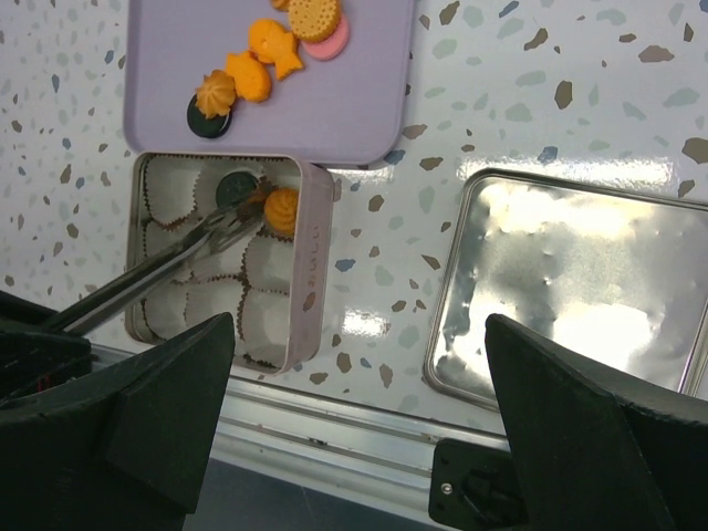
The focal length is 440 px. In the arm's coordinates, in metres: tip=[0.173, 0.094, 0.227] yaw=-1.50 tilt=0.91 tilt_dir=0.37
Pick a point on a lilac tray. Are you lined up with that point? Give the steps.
Lilac tray: pixel (335, 113)
Spot straight below the gripper: (458, 289)
Gap right in the picture ≈ -0.106 m
Gap up in the picture ≈ 0.153 m
Picture right, in the arm's axes = (cos(yaw), sin(yaw)) = (cos(-1.50), sin(-1.50)) = (0.071, -0.997)
Picture up, in the arm's axes = (-sin(yaw), cos(yaw)) = (0.997, 0.071)
Move = gap right * picture right + gap up * picture up = -0.106 * (0.071, -0.997) + 0.153 * (0.997, 0.071) = (0.145, 0.117) m
Target = tip + move = (0.173, 0.094) + (0.145, 0.117) = (0.318, 0.211) m
Length of the move = sqrt(0.145^2 + 0.117^2) = 0.186 m
Lined up (within 0.02 m)? 0.186 >= 0.02, so no
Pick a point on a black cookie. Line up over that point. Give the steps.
Black cookie: pixel (205, 127)
Spot straight below the gripper: (458, 289)
Gap right in the picture ≈ -0.237 m
Gap up in the picture ≈ 0.152 m
Picture right, in the arm's axes = (cos(yaw), sin(yaw)) = (cos(-1.50), sin(-1.50)) = (0.071, -0.997)
Picture up, in the arm's axes = (-sin(yaw), cos(yaw)) = (0.997, 0.071)
Move = gap right * picture right + gap up * picture up = -0.237 * (0.071, -0.997) + 0.152 * (0.997, 0.071) = (0.135, 0.247) m
Target = tip + move = (0.173, 0.094) + (0.135, 0.247) = (0.308, 0.341) m
Length of the move = sqrt(0.135^2 + 0.247^2) = 0.281 m
Lined up already (within 0.02 m)? 0.281 >= 0.02, so no
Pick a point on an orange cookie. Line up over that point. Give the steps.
Orange cookie: pixel (313, 17)
Spot straight below the gripper: (458, 289)
Gap right in the picture ≈ -0.116 m
Gap up in the picture ≈ 0.229 m
Picture right, in the arm's axes = (cos(yaw), sin(yaw)) = (cos(-1.50), sin(-1.50)) = (0.071, -0.997)
Picture up, in the arm's axes = (-sin(yaw), cos(yaw)) = (0.997, 0.071)
Move = gap right * picture right + gap up * picture up = -0.116 * (0.071, -0.997) + 0.229 * (0.997, 0.071) = (0.220, 0.132) m
Target = tip + move = (0.173, 0.094) + (0.220, 0.132) = (0.393, 0.226) m
Length of the move = sqrt(0.220^2 + 0.132^2) = 0.257 m
Lined up already (within 0.02 m)? 0.257 >= 0.02, so no
